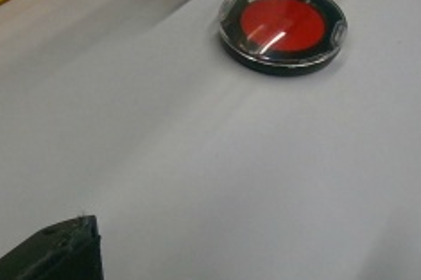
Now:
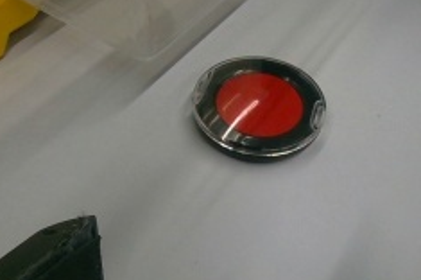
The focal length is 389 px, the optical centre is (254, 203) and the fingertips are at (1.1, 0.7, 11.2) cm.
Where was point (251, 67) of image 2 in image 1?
out of view
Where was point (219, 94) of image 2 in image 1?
[244, 15]
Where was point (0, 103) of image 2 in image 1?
[39, 19]
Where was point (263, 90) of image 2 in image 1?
[286, 12]
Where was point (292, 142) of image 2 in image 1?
[313, 55]
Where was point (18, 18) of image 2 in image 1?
out of view
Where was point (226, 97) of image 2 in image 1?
[251, 18]
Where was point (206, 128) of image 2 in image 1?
[231, 43]
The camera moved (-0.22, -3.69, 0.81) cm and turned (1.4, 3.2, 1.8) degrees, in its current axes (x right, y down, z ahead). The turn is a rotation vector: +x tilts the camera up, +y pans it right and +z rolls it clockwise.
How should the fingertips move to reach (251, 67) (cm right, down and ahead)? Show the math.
In image 1: out of view, so can't triangulate
Depth ≈ 19.5 cm
Right of the camera = (x - centre x) * depth / focal length = (251 - 254) * 19.5 / 389 = -0.2 cm
Down from the camera = (y - centre y) * depth / focal length = (67 - 203) * 19.5 / 389 = -6.8 cm
From the fingertips = (right, down, depth) - fingertips = (-0.2, -6.8, 19.5) - (1.1, 0.7, 11.2) = (-1.3, -7.5, 8.3) cm
Would the fingertips close on that exact spot? no
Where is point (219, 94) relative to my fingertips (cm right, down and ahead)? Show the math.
In image 1: (244, 15)
Lens distortion: small
Corrected for the turn = (244, 15) rotated by (-1.4, -3.2, -1.8) degrees = (217, 27)
Parallax in y = 27 - 94 = -67 px
Pixels from centre = 27 - 203 = -176 px
Depth = (focal length * move down - pixels from centre * move ahead) / parallax = (389 * (-3.69) - (-176) * 0.81) / (-67) = (-1435.41 - (-142.56)) / (-67) = -1292.85 / (-67) = 19.3 cm
Right of the camera = (x - centre x) * depth / focal length = (219 - 254) * 19.3 / 389 = -1.7 cm
Down from the camera = (y - centre y) * depth / focal length = (94 - 203) * 19.3 / 389 = -5.4 cm
From the fingertips = (right, down, depth) - fingertips = (-1.7, -5.4, 19.3) - (1.1, 0.7, 11.2) = (-2.8, -6.1, 8.1) cm
Would the fingertips close on that exact spot? no
